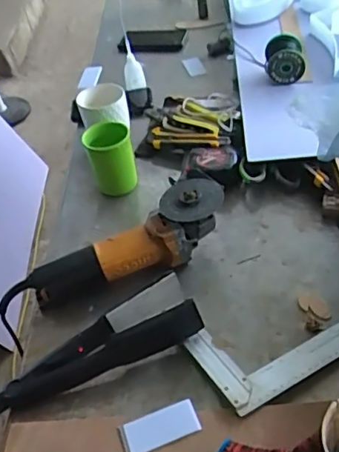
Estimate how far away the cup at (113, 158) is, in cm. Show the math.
Edges: (101, 122), (119, 196)
Actual span ≈ 12.6 cm
Span in pixels = sqrt((119 - 101)^2 + (196 - 122)^2) = 76 px
Focal length ≈ 540 px
Depth = focal length * actual span / span in pixels = 540 * 12.6 / 76 = 89.5 cm
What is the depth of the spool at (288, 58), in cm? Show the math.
Edges: (285, 33), (285, 85)
Actual span ≈ 9.8 cm
Span in pixels = 85 - 33 = 52 px
Depth = focal length * actual span / span in pixels = 540 * 9.8 / 52 = 101.8 cm
